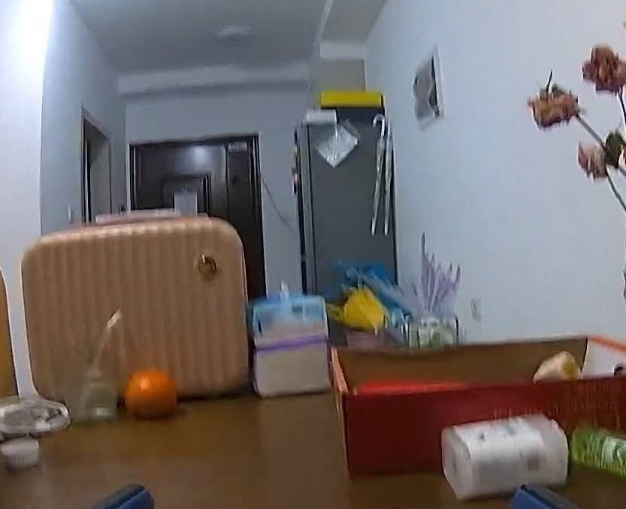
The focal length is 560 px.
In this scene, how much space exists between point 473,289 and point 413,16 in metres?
1.529

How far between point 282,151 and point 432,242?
264.5cm

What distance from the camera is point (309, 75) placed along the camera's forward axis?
4919mm

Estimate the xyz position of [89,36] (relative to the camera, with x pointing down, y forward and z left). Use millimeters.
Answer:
(-1649, 3684, 1617)

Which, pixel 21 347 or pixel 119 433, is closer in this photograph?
pixel 119 433

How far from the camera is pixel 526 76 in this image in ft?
5.530

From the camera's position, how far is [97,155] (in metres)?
4.168

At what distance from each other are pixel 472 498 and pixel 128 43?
14.366ft

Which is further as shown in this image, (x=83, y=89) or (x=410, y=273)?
(x=83, y=89)

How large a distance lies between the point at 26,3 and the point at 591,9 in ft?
9.669

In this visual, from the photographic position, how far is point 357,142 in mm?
3440

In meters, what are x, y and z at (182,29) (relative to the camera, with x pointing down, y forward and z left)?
(-1.719, 3.930, 0.977)

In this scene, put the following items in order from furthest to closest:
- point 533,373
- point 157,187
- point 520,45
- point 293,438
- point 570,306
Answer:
point 157,187
point 520,45
point 570,306
point 533,373
point 293,438

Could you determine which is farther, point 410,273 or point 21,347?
point 410,273

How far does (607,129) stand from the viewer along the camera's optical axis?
1.266 m

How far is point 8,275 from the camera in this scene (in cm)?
268.7

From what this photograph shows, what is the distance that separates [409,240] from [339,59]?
68.38 inches

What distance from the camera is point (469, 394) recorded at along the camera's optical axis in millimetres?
420

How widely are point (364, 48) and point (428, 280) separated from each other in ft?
6.853

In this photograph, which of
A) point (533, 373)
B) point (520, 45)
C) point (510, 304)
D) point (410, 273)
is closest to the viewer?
point (533, 373)

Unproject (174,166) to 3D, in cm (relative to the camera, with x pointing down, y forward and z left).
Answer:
(-82.9, 501.9, 125.8)

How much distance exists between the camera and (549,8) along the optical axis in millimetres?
1479

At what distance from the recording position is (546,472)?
345 mm
